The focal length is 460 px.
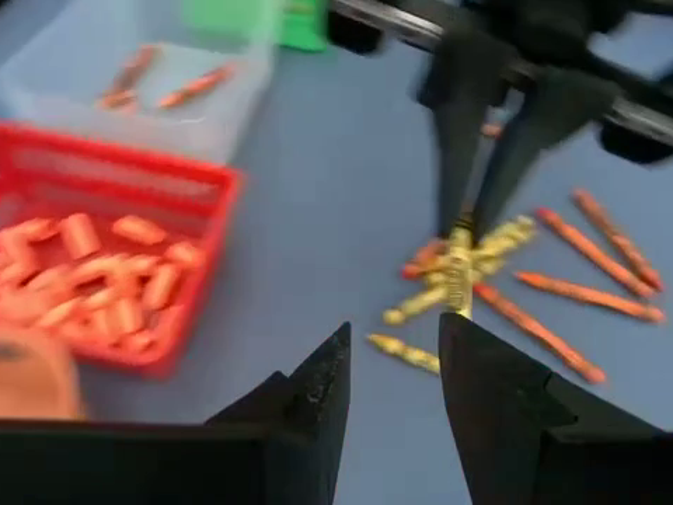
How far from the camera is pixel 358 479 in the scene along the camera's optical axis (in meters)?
0.214

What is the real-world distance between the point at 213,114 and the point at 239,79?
45 millimetres

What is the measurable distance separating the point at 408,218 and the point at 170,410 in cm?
18.8

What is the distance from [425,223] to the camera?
311mm

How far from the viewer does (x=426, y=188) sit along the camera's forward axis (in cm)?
33.1

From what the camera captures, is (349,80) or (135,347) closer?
(135,347)

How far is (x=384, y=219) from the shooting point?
309 millimetres

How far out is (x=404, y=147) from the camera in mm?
353

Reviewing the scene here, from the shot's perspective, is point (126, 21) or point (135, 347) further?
point (126, 21)

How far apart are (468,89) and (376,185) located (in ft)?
0.497

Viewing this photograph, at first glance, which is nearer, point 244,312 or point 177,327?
point 177,327

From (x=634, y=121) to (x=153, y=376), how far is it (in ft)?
0.839

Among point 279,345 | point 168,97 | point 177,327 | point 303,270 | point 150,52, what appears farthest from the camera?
point 150,52

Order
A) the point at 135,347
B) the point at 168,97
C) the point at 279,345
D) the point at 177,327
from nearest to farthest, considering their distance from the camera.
the point at 177,327, the point at 135,347, the point at 279,345, the point at 168,97

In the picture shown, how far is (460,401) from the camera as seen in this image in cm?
8.6

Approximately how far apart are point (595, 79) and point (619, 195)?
212mm

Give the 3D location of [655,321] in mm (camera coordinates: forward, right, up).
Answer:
(283, 202, -44)

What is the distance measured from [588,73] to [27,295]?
11.09 inches

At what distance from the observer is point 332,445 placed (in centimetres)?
7.4

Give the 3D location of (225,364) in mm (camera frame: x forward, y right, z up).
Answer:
(240, -59, -59)

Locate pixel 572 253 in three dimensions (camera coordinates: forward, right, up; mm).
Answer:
(310, 163, 0)

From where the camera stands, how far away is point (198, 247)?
0.906ft

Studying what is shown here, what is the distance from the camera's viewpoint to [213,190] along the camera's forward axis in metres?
0.253
